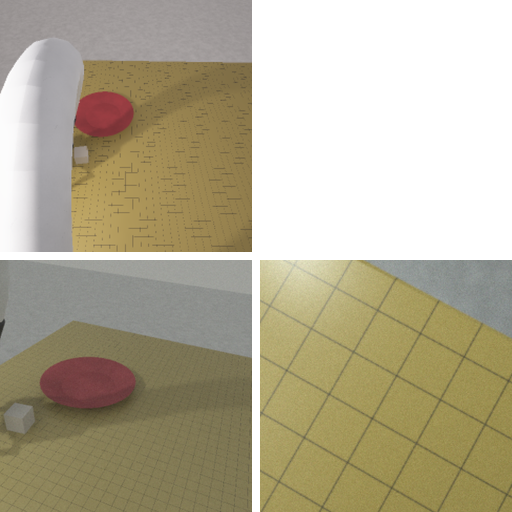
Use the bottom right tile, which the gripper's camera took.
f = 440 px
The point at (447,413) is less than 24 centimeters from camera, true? Yes.
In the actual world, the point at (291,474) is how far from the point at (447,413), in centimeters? 5.4 centimeters.
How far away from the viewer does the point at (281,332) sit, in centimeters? 14.6 centimeters.
